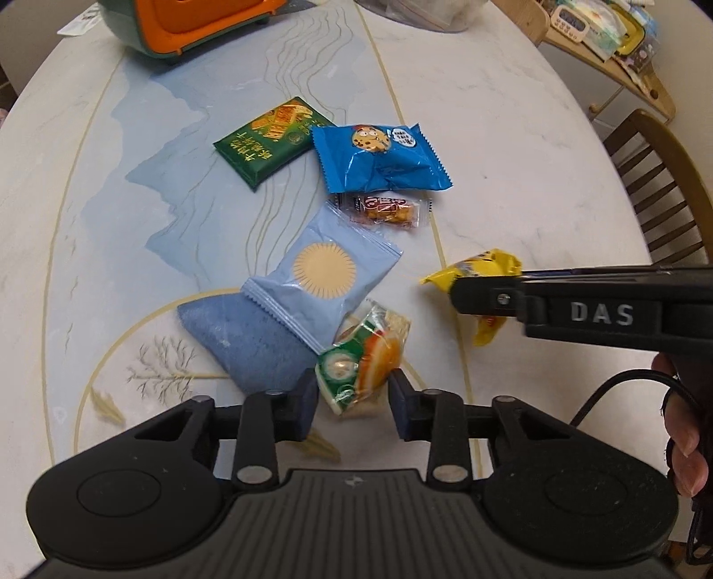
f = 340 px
Q: Suppose the blue cookie packet seen at (360,157) gets towed away from the yellow packet seen at (496,262). Which side of the blue cookie packet seen at (360,157) is at the front, left or right?
A: left
Q: In a copy of this image mirrored top-to-bottom, is the yellow packet seen at (496,262) to the left or right of the yellow disc?
A: right
